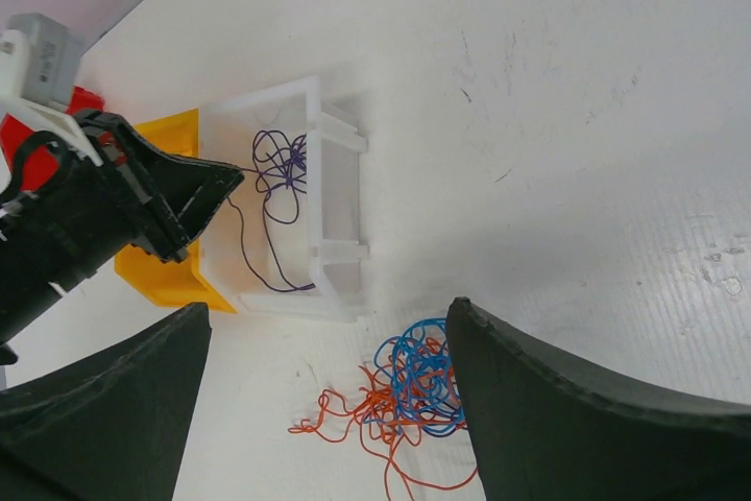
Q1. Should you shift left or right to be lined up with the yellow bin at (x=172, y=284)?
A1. Confirmed: left.

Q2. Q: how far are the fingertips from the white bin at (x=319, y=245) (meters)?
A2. It's 0.181 metres.

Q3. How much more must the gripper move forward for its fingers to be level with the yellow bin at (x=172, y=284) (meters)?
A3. 0.188 metres along the approach axis.

